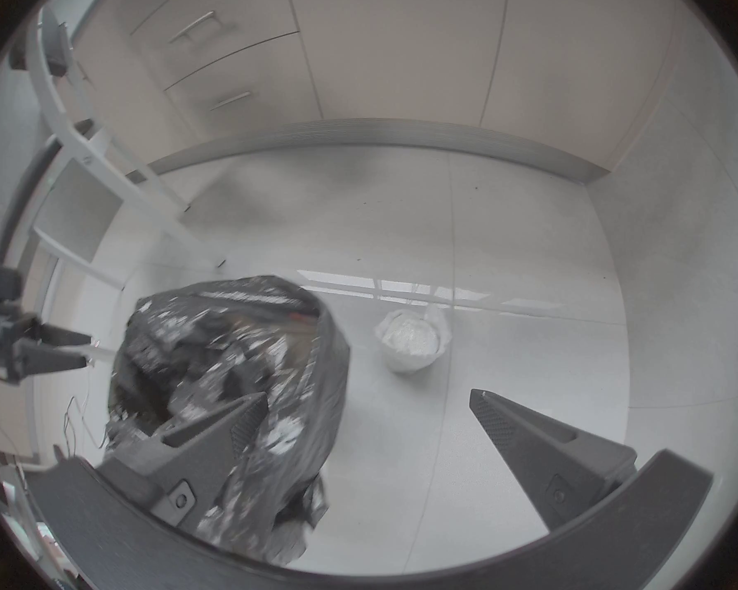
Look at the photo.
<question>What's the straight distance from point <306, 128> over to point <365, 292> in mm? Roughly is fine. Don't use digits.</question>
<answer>five hundred twenty-two millimetres</answer>
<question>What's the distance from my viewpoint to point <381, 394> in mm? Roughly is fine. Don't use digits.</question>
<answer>three hundred thirty-five millimetres</answer>
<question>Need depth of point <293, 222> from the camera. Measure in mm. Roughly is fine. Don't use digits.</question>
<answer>four hundred sixty-seven millimetres</answer>
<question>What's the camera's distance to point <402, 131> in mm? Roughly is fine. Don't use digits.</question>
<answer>four hundred eighty-five millimetres</answer>
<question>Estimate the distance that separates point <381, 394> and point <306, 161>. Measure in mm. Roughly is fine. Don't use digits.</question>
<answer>six hundred twenty-six millimetres</answer>
